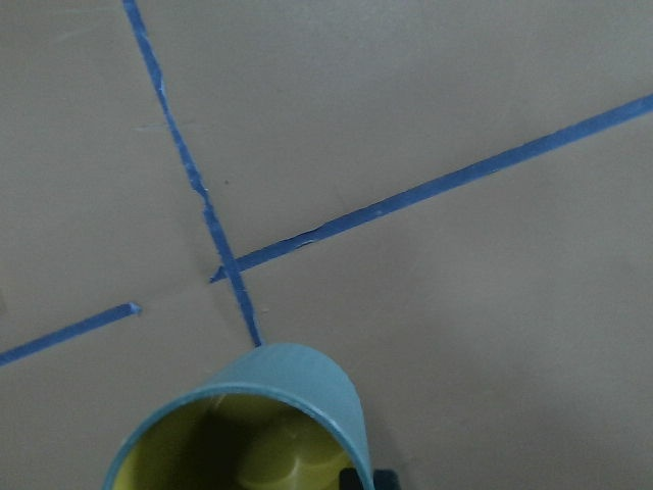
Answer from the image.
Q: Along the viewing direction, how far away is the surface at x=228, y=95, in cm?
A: 33.3
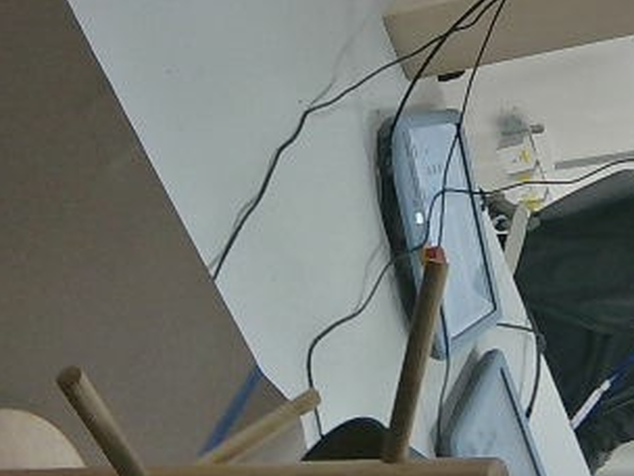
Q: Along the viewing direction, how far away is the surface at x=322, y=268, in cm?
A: 102.2
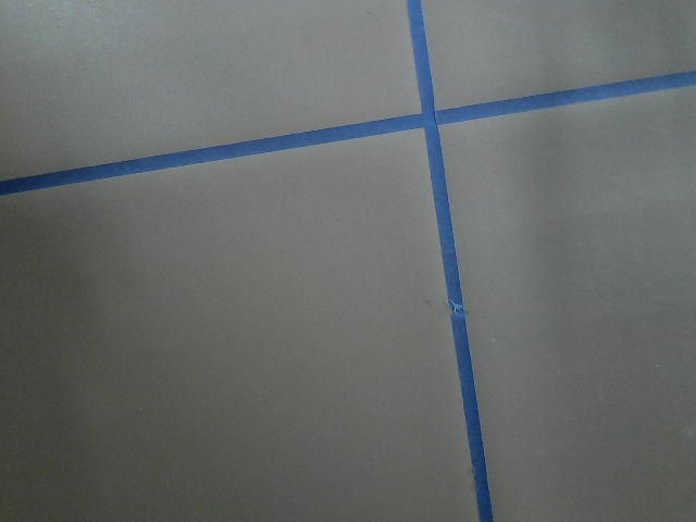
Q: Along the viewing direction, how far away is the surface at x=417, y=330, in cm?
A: 35.9
